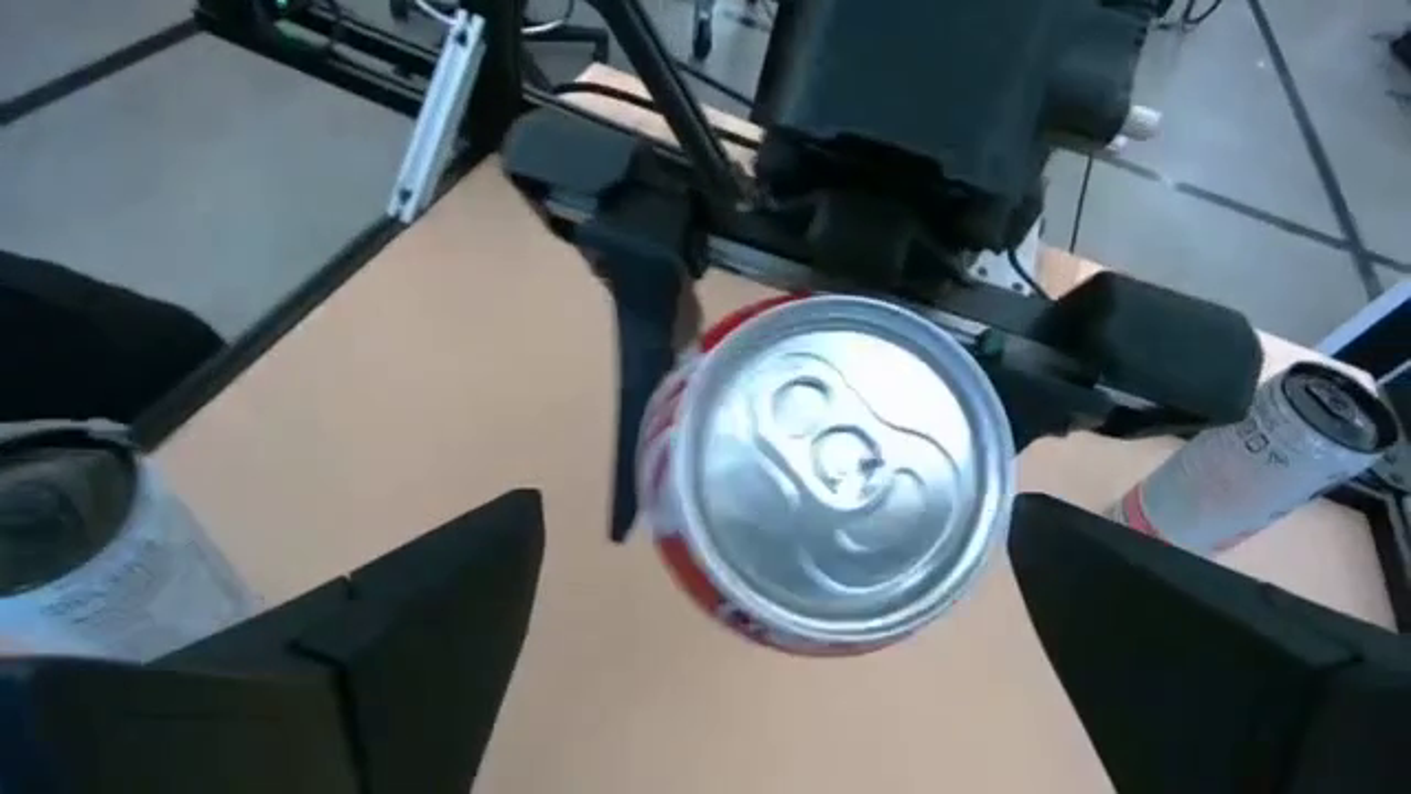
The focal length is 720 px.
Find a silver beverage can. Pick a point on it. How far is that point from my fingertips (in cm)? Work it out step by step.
Where the fingertips would meet: pixel (787, 521), depth ≈ 10.9 cm
Silver beverage can: pixel (825, 453), depth ≈ 12.2 cm
Forward = object depth − fingertip depth = 12.2 − 10.9 = 1.3 cm
Right of the fingertips ≈ 0.8 cm
Down from the fingertips ≈ -0.9 cm
Distance = √(forward² + right² + down²) = √(1.3² + 0.8² + (-0.9)²) = 1.8 cm
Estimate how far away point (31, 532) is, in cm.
19.7
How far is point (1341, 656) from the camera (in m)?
0.061
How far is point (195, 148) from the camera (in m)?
1.566
